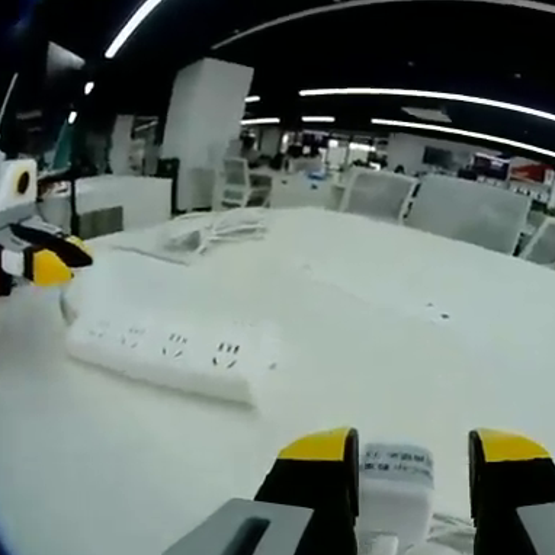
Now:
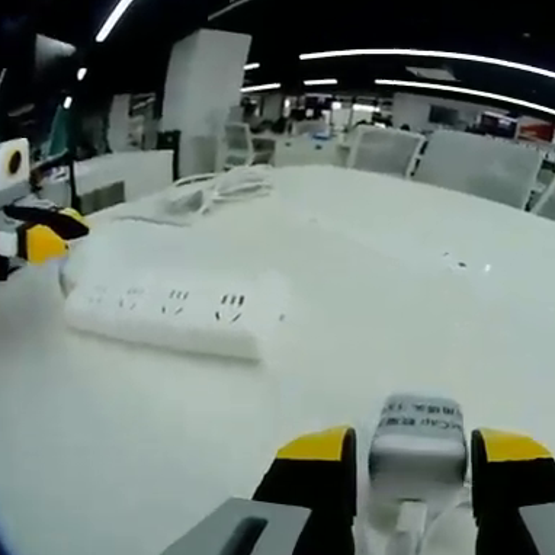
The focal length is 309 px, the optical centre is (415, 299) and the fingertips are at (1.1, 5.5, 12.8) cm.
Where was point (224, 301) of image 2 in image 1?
[221, 349]
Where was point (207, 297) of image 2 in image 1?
[204, 343]
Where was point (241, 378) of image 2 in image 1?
[236, 421]
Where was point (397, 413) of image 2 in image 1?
[372, 459]
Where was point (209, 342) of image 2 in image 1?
[206, 384]
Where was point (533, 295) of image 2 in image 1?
[515, 344]
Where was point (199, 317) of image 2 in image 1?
[197, 361]
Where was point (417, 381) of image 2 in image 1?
[396, 428]
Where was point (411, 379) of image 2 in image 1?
[391, 426]
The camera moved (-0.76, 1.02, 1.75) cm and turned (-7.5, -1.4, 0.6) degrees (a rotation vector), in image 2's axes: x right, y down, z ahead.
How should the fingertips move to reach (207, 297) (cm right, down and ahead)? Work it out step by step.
In image 1: (204, 343)
Lens distortion: too large to triangulate
Depth ≈ 17.8 cm
Right of the camera ≈ -14.4 cm
Down from the camera ≈ -0.2 cm
Offset = (right, down, depth) − fingertips = (-14.4, -0.2, 17.8) − (1.1, 5.5, 12.8) = (-15.5, -5.7, 5.0) cm
Between the fingers? no
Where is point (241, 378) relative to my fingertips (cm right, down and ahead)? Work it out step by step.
In image 1: (236, 421)
Lens distortion: too large to triangulate
Depth ≈ 16.4 cm
Right of the camera ≈ -10.7 cm
Down from the camera ≈ 4.8 cm
Offset = (right, down, depth) − fingertips = (-10.7, 4.8, 16.4) − (1.1, 5.5, 12.8) = (-11.8, -0.7, 3.6) cm
Between the fingers? no
